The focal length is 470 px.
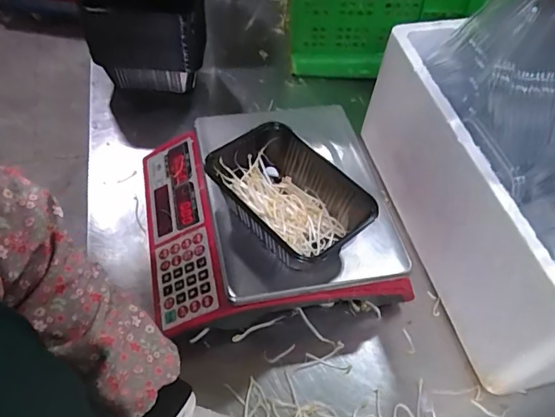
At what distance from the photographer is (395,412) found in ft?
1.77

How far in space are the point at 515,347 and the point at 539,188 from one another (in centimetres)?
17.5

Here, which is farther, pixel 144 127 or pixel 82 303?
pixel 144 127

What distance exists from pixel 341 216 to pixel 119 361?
29.4 centimetres

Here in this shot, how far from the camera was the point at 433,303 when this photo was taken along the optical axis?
2.101ft

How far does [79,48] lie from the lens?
6.838 ft

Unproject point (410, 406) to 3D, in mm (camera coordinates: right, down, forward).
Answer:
(160, 239, 545)

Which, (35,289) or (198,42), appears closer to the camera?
(35,289)

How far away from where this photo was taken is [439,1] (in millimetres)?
824

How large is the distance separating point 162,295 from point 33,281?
0.20 metres

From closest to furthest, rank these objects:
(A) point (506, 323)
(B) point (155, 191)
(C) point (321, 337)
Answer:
(A) point (506, 323), (C) point (321, 337), (B) point (155, 191)

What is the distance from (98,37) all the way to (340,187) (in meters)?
0.48

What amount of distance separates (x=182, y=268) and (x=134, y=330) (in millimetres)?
152

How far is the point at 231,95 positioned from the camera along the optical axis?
2.866 feet

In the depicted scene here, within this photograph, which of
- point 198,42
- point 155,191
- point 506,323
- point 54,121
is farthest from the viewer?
point 54,121

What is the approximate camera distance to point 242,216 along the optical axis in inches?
22.13

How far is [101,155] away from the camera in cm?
77.0

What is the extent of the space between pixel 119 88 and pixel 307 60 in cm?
34.6

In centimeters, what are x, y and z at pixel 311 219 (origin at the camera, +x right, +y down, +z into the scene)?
(4.0, 1.4, 55.9)

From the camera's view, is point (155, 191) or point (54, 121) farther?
point (54, 121)

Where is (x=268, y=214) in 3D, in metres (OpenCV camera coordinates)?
(-0.011, 0.008, 0.539)

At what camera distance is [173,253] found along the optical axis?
1.945 feet

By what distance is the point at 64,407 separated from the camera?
11.49 inches
